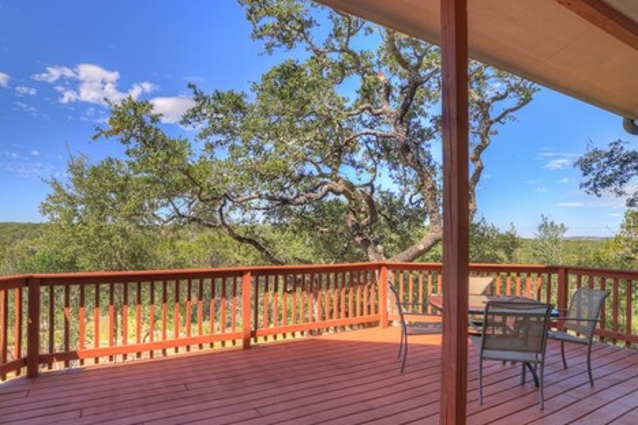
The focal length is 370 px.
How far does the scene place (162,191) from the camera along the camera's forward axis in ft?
29.7

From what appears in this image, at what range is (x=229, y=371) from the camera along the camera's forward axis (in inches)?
134

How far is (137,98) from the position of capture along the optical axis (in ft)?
29.5

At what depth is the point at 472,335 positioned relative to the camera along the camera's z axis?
3480 mm

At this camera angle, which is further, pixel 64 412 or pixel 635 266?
pixel 635 266

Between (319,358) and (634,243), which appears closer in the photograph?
(319,358)

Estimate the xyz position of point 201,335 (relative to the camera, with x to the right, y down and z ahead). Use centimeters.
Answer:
(-134, 141, 402)

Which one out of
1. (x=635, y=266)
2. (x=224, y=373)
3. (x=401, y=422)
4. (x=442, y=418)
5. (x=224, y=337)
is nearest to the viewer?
(x=442, y=418)

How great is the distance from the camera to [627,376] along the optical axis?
134 inches

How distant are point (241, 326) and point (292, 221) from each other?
5710 millimetres

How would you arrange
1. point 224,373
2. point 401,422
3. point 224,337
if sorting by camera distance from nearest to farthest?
point 401,422 → point 224,373 → point 224,337

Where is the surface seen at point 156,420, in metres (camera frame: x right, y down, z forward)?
(-1.12, 1.43, 2.39)

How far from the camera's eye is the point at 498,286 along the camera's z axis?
18.4 ft

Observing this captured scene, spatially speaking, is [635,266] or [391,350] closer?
[391,350]

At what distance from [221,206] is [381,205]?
4.26 meters

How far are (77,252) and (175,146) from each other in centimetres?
610

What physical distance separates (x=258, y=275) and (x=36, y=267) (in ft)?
39.3

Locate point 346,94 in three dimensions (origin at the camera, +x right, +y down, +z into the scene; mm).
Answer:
(676, -2929, 9513)

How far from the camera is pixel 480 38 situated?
3.09 meters

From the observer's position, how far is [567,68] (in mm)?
3617

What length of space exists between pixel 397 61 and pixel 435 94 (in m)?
1.34

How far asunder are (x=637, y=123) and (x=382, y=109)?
535cm

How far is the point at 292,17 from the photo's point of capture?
8.98 meters
